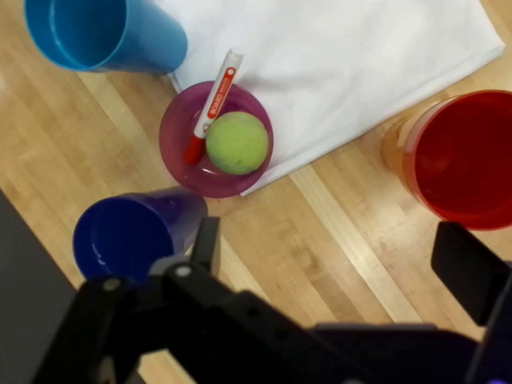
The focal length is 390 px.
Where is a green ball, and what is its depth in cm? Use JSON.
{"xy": [237, 143], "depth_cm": 37.5}
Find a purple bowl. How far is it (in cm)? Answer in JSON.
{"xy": [172, 134], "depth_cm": 41.7}
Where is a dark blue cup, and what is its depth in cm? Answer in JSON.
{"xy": [125, 237], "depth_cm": 35.7}
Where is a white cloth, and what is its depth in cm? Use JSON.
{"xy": [342, 59], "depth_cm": 41.1}
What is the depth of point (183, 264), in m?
0.12
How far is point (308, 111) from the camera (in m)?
0.42
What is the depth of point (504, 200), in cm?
28.1
